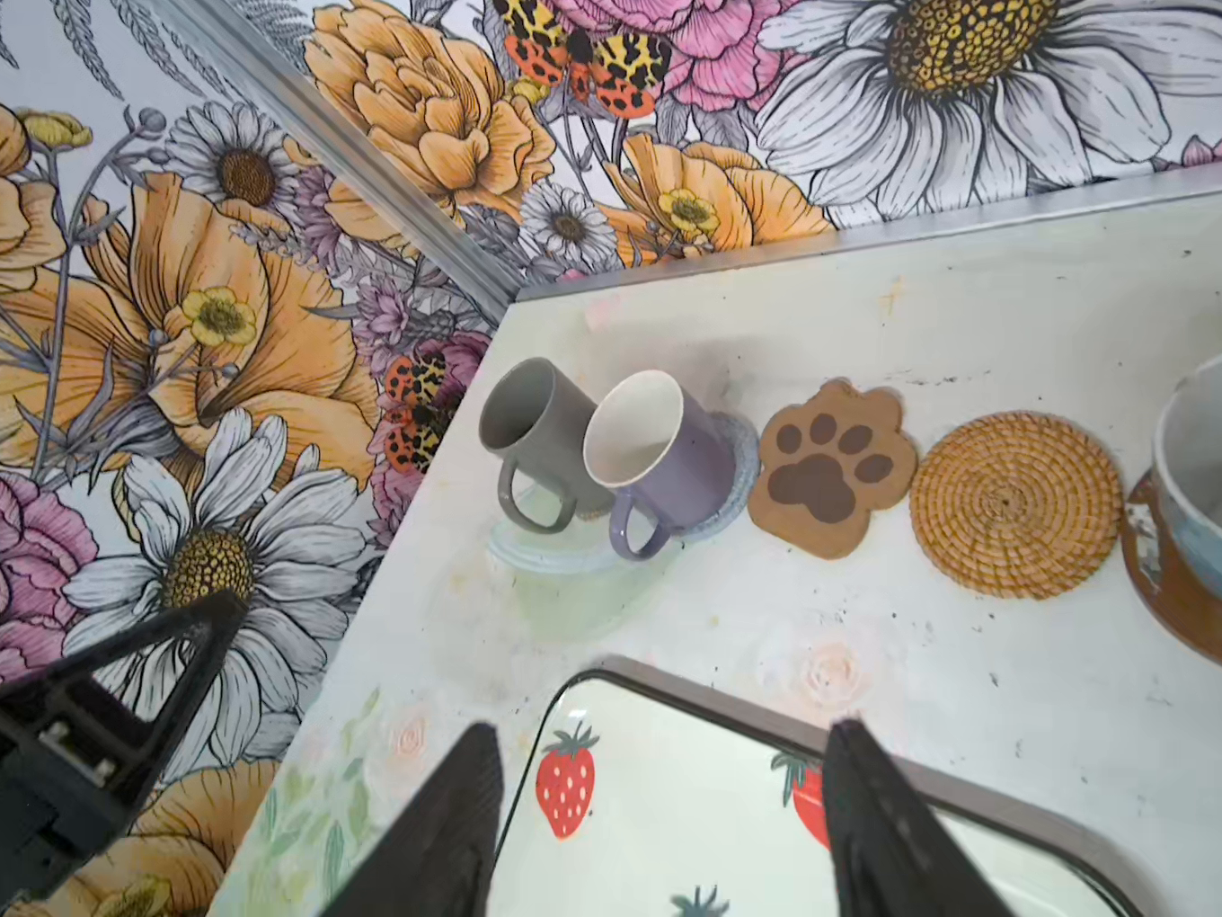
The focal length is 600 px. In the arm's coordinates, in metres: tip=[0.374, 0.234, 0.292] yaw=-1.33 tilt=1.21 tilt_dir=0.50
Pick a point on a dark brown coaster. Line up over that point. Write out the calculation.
Dark brown coaster: pixel (1214, 627)
Where the gripper would land: (991, 860)
Error right in the image: about 0.120 m
Error up in the image: about 0.075 m
Image right, in the arm's axes = (cos(yaw), sin(yaw)) = (cos(-1.33), sin(-1.33)) = (0.238, -0.971)
Image up, in the arm's axes = (-sin(yaw), cos(yaw)) = (0.971, 0.238)
Move = error right * image right + error up * image up = 0.120 * (0.238, -0.971) + 0.075 * (0.971, 0.238) = (0.101, -0.099) m
Target = tip + move = (0.374, 0.234) + (0.101, -0.099) = (0.475, 0.135) m
Length of the move = sqrt(0.101^2 + (-0.099)^2) = 0.141 m
Lined up before the move (within 0.02 m)? 0.141 >= 0.02, so no
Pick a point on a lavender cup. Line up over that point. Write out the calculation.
Lavender cup: pixel (663, 461)
Where the gripper would land: (991, 860)
Error right in the image: about -0.121 m
Error up in the image: about 0.202 m
Image right, in the arm's axes = (cos(yaw), sin(yaw)) = (cos(-1.33), sin(-1.33)) = (0.238, -0.971)
Image up, in the arm's axes = (-sin(yaw), cos(yaw)) = (0.971, 0.238)
Move = error right * image right + error up * image up = -0.121 * (0.238, -0.971) + 0.202 * (0.971, 0.238) = (0.167, 0.166) m
Target = tip + move = (0.374, 0.234) + (0.167, 0.166) = (0.541, 0.400) m
Length of the move = sqrt(0.167^2 + 0.166^2) = 0.235 m
Lined up before the move (within 0.02 m)? 0.235 >= 0.02, so no
